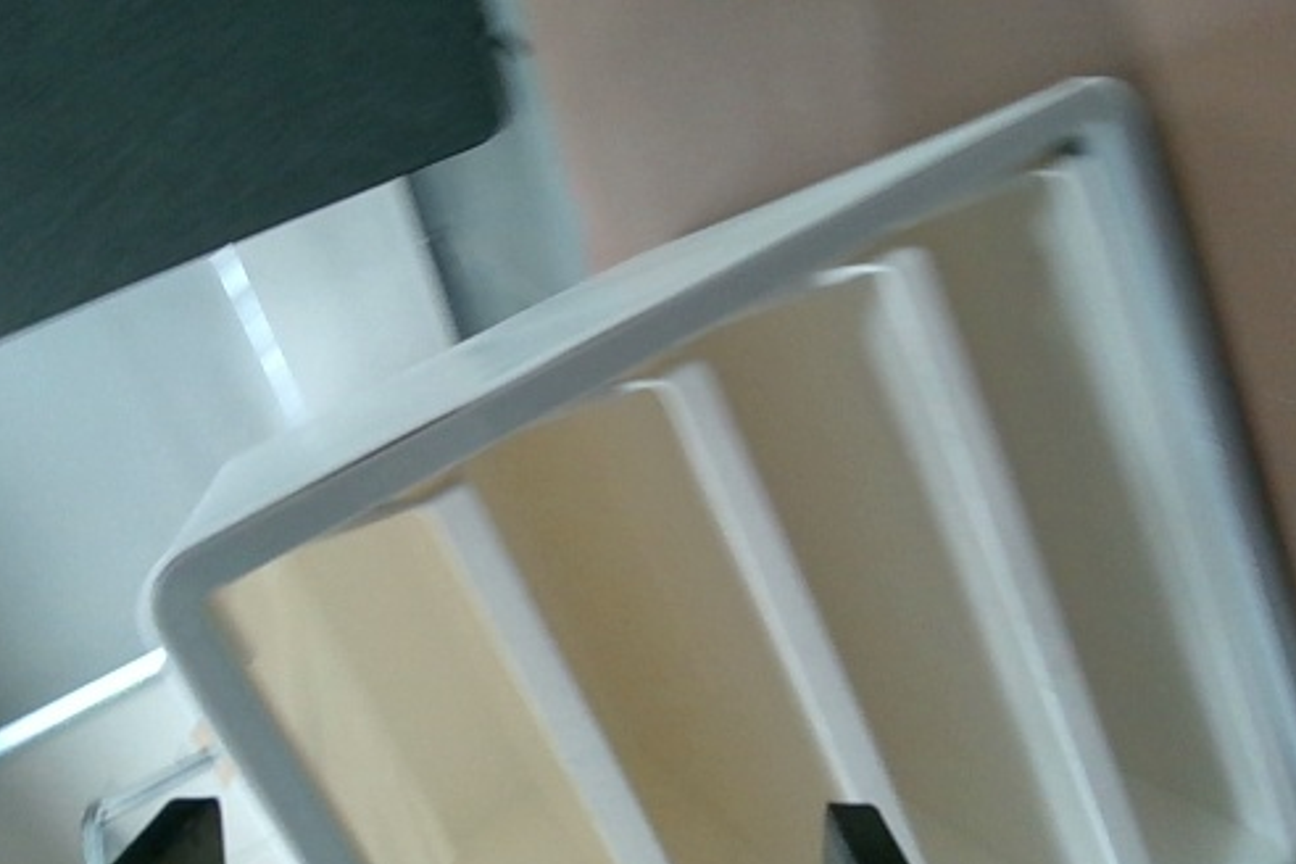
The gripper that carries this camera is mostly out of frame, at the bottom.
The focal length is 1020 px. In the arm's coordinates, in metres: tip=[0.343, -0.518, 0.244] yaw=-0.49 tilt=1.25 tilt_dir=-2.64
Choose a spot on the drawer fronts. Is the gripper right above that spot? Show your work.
Drawer fronts: pixel (791, 620)
Going straight down, the gripper lands: right of the picture
Offset right in the picture ≈ -0.033 m
Offset up in the picture ≈ -0.082 m
Picture right, in the arm's axes = (cos(yaw), sin(yaw)) = (cos(-0.49), sin(-0.49)) = (0.882, -0.471)
Picture up, in the arm's axes = (-sin(yaw), cos(yaw)) = (0.471, 0.882)
Move = offset right × picture right + offset up × picture up = -0.033 × (0.882, -0.471) + (-0.082) × (0.471, 0.882) = (-0.068, -0.057) m
Target = tip + move = (0.343, -0.518) + (-0.068, -0.057) = (0.275, -0.575) m
Distance to move = √((-0.068)² + (-0.057)²) = 0.089 m
Lined up (within 0.02 m)? 0.089 ≥ 0.02, so no
